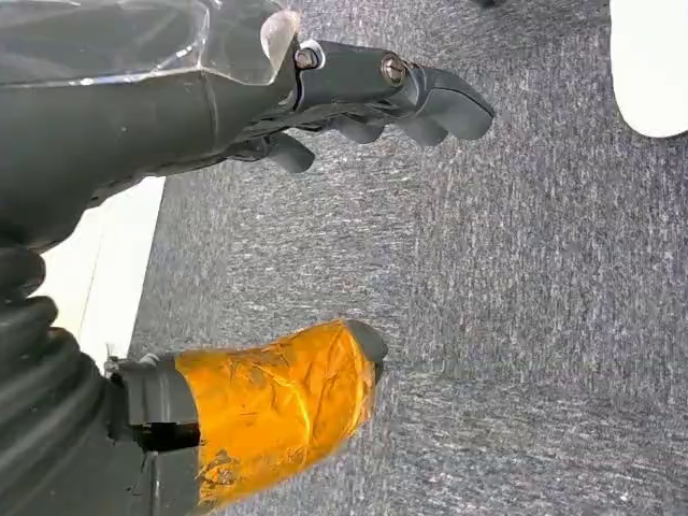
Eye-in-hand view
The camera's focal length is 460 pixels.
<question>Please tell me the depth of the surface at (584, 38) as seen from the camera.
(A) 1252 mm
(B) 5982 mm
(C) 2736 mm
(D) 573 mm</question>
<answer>(D)</answer>
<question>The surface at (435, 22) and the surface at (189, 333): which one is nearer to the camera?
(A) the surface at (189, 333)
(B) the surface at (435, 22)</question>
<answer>(B)</answer>
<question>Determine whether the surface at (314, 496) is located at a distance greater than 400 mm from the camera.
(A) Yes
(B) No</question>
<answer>(A)</answer>
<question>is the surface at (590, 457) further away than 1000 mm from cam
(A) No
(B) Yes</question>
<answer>(A)</answer>
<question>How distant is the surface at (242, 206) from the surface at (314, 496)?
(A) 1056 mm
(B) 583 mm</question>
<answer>(B)</answer>
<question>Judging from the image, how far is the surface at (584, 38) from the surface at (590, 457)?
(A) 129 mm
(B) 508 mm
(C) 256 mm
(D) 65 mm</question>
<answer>(B)</answer>
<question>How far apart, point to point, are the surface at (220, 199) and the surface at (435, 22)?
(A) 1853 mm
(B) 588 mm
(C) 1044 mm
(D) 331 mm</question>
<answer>(B)</answer>
